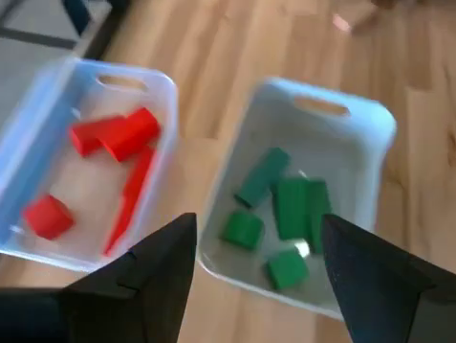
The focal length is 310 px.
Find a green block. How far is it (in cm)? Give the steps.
Pixel: (266, 172)
Edges: (243, 203), (282, 150)
Span in pixels = sqrt((282 - 243)^2 + (203 - 150)^2) = 66 px
Physical span ≈ 7.4 cm
Depth = focal length * physical span / span in pixels = 310 * 7.4 / 66 = 34.8 cm
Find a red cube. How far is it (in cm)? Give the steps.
Pixel: (47, 215)
Edges: (36, 200), (60, 234)
Span in pixels = sqrt((60 - 36)^2 + (234 - 200)^2) = 42 px
Physical span ≈ 4.0 cm
Depth = focal length * physical span / span in pixels = 310 * 4.0 / 42 = 29.5 cm
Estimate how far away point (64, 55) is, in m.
1.575
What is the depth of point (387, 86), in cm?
40.6
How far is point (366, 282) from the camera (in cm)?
7.9
